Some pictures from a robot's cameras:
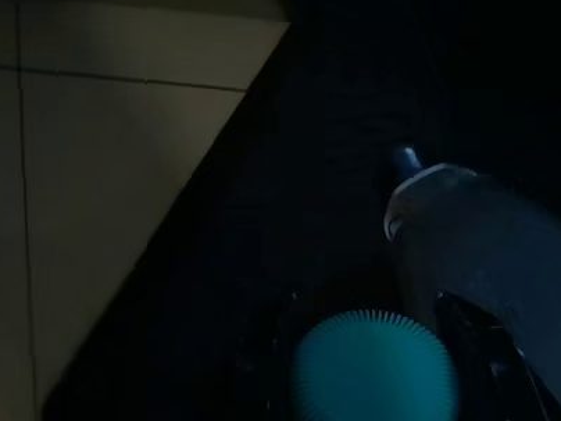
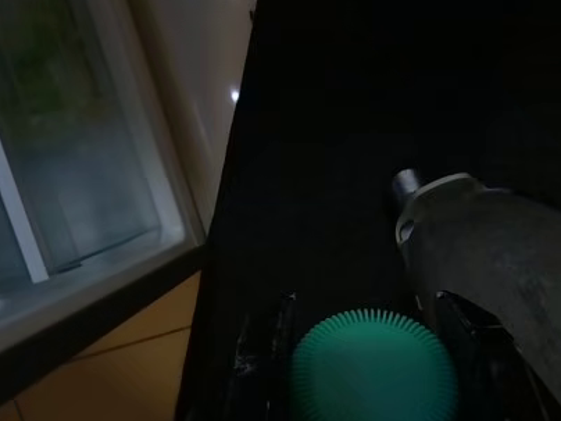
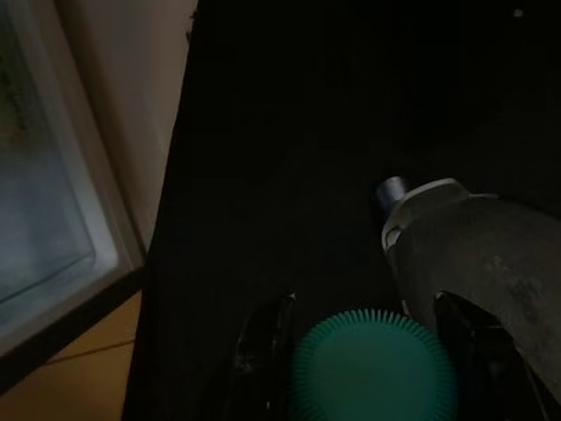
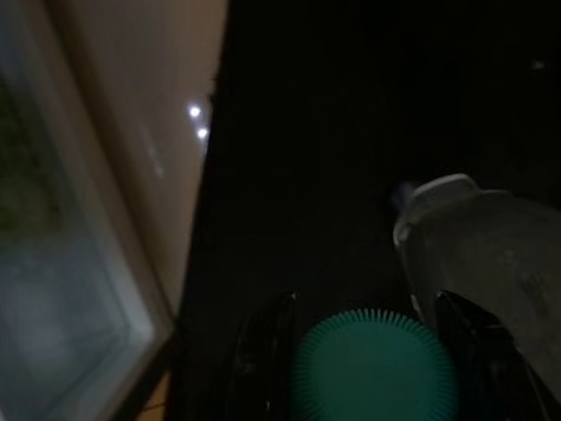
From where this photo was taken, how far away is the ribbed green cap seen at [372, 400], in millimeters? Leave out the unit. 85
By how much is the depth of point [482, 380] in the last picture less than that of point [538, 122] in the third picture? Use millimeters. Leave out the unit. 497
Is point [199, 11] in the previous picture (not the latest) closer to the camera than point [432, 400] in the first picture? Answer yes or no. No
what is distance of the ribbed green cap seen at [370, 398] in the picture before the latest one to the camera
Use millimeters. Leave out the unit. 88
